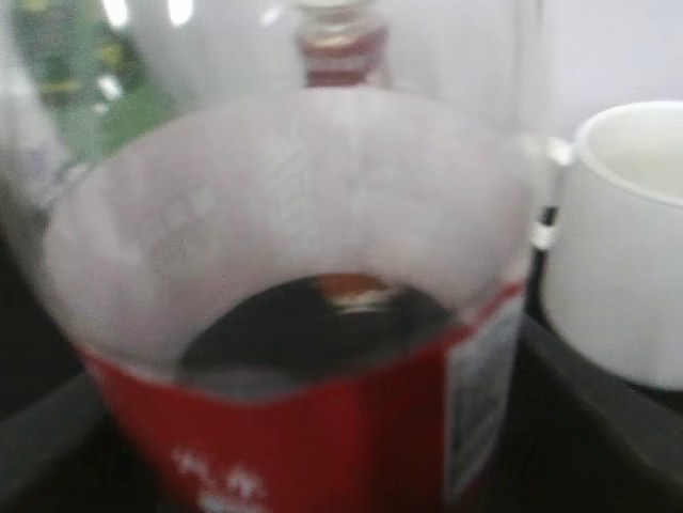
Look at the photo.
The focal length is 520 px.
Comparing point [618, 150] and point [623, 362], the smaller distance from the camera belongs to point [623, 362].
From the camera, point [667, 77] is more distant than point [616, 126] by 76 mm.
As for point [638, 275] and point [639, 66], the farther away is point [639, 66].
From the viewpoint of this photo, point [650, 355] is 173 mm away.
